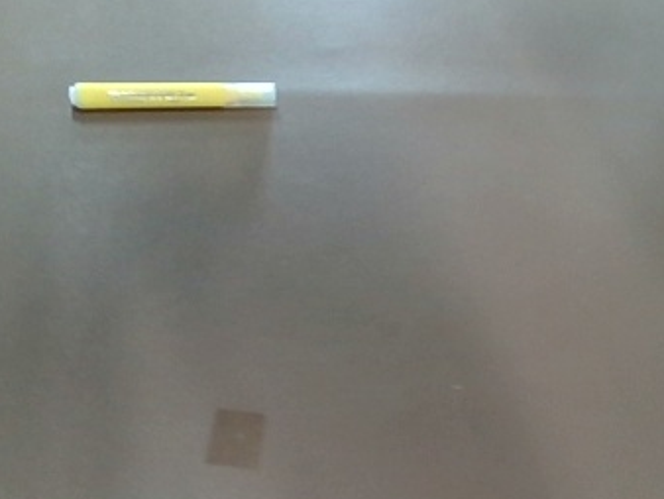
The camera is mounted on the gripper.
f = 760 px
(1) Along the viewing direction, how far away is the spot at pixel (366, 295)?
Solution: around 42.3 centimetres
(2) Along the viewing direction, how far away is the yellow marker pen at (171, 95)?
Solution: around 52.1 centimetres
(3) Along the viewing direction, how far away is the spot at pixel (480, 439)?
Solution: around 36.3 centimetres
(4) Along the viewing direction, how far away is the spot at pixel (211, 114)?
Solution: around 52.6 centimetres
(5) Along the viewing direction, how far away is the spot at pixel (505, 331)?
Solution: around 41.5 centimetres
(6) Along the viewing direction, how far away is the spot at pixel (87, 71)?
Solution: around 54.4 centimetres
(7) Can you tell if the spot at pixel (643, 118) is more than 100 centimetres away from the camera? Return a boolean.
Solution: false
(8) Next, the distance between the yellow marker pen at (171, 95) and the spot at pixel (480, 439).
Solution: around 30.7 centimetres
